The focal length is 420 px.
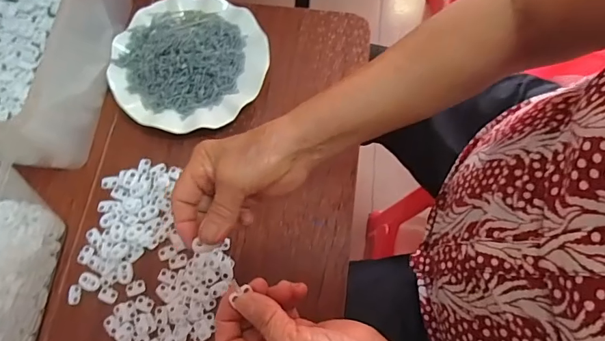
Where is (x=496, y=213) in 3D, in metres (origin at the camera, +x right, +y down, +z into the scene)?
(0.139, 0.032, 0.315)

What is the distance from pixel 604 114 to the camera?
0.797ft

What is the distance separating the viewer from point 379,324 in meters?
0.43

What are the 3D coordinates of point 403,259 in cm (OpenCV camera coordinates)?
(11.5, 10.3, 49.2)

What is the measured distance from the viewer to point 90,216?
1.453 ft

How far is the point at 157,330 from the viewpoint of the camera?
0.40 metres

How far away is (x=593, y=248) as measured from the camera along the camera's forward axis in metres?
0.24

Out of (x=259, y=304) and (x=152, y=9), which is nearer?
(x=259, y=304)

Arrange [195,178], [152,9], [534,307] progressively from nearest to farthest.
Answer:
[534,307] → [195,178] → [152,9]

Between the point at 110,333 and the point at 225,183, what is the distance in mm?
215

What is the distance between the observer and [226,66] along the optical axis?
0.50m

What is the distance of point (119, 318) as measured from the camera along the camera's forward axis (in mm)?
402

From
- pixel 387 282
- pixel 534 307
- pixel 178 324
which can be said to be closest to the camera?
pixel 534 307

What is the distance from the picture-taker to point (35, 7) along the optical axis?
0.54 m

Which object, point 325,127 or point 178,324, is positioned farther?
point 178,324

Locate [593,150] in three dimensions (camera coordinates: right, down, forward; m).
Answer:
(0.156, -0.010, 0.241)

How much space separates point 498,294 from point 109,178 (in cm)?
39.4

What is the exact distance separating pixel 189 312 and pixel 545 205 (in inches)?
12.41

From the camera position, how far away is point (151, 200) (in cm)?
44.9

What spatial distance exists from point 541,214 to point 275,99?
31.6 cm

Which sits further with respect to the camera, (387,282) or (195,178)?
(387,282)

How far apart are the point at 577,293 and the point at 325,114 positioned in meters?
0.19

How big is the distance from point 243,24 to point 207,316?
0.34m
